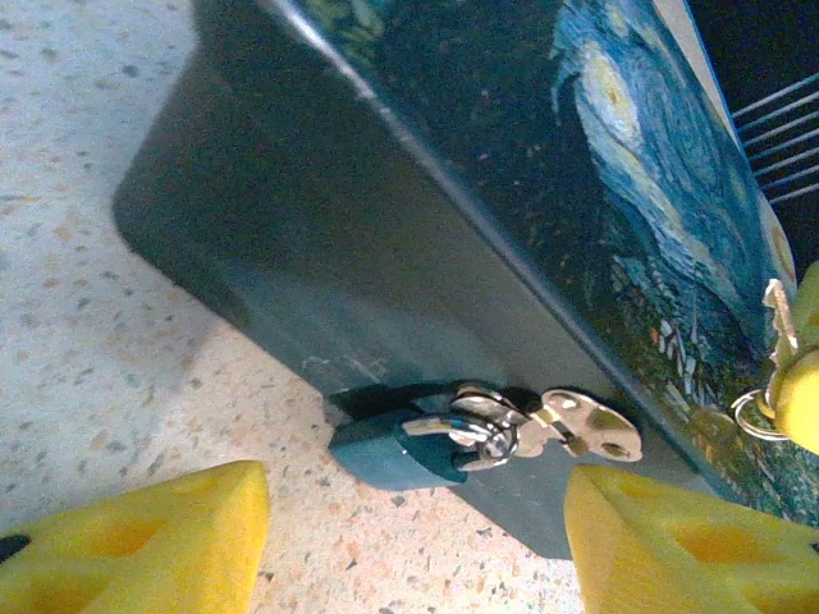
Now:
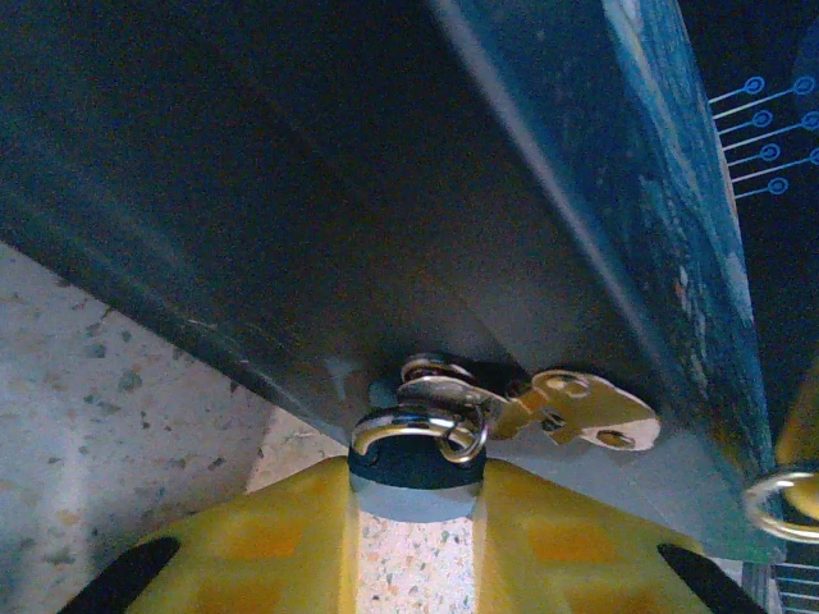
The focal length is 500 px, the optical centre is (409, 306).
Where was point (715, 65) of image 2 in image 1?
[790, 53]
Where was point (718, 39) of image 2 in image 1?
[790, 26]
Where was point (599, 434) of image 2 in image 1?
on the gripper
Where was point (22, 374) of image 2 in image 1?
[294, 376]
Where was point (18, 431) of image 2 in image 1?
[296, 409]
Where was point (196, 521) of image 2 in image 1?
on the gripper
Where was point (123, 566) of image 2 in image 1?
on the gripper
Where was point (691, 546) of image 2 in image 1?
on the gripper
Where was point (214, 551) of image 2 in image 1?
on the gripper
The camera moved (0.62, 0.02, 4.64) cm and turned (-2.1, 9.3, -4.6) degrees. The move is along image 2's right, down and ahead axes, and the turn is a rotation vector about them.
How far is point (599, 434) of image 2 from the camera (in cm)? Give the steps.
Match in image 1: it moves with the camera, so can't triangulate
Depth by eye ≈ 7.6 cm
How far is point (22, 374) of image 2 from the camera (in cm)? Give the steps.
Match in image 1: (294, 376)
Lens distortion: small
Without the rotation = (294, 376) rotated by (2.1, -9.3, 4.6) degrees = (200, 347)
Shift in x = 200 − 22 = 178 px
Pixels from centre = 200 − 409 = -209 px
Depth = (focal length × move right − pixels from centre × move ahead) ÷ shift = (500 × 0.62 − (-209) × 4.64) ÷ 178 = (310 − (-969.76)) ÷ 178 = 1279.76 ÷ 178 = 7.2 cm
